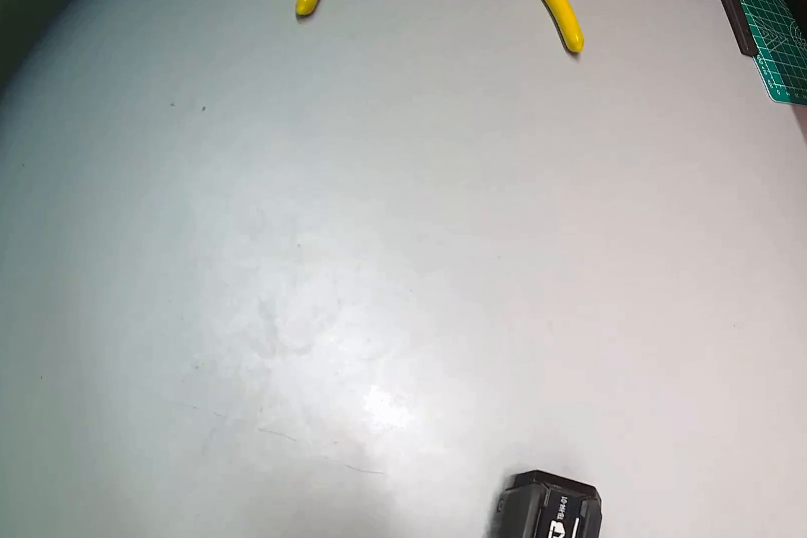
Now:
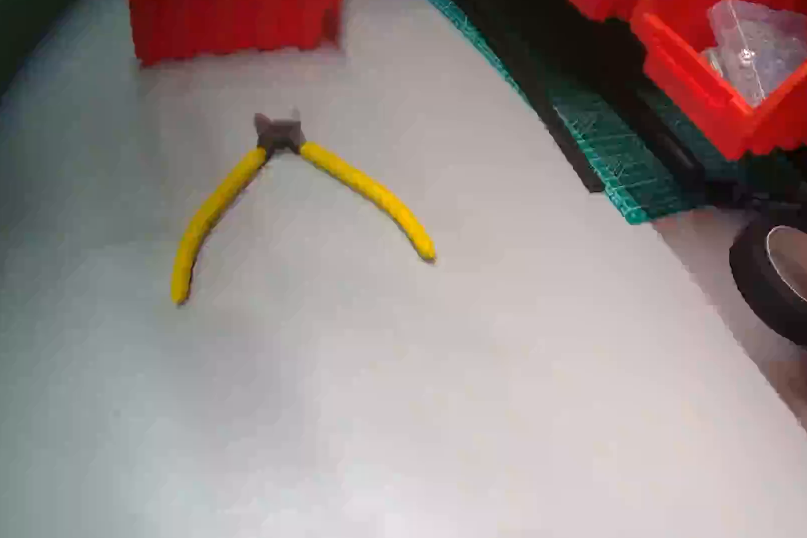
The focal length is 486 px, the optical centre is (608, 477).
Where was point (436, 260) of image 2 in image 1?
[579, 55]
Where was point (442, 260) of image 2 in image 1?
[584, 59]
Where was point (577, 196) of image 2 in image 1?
[729, 53]
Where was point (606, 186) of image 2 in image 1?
[758, 54]
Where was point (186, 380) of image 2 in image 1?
[286, 93]
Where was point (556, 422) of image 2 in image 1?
[659, 265]
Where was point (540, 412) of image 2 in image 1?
[646, 248]
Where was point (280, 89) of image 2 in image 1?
out of view
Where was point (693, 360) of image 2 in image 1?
[799, 255]
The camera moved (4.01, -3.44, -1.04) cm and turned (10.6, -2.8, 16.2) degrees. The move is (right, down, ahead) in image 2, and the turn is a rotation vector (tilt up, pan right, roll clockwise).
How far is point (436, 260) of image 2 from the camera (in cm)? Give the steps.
Same point in image 1: (579, 55)
Lens distortion: too large to triangulate
Estimated depth: about 26.0 cm
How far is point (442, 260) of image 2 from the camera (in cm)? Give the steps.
Same point in image 1: (584, 59)
Lens distortion: too large to triangulate
Estimated depth: about 26.1 cm
